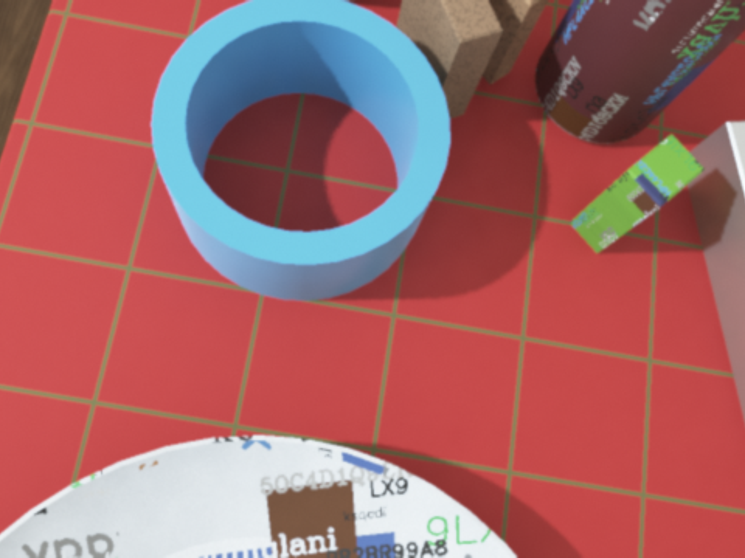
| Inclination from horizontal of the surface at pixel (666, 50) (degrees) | 90 |
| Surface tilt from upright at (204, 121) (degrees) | 0 |
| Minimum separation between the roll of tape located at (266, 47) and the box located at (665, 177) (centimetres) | 5.9 |
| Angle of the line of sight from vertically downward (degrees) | 16 |
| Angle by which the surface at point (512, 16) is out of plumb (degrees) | 0 |
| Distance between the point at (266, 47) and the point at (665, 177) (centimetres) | 14.3 |
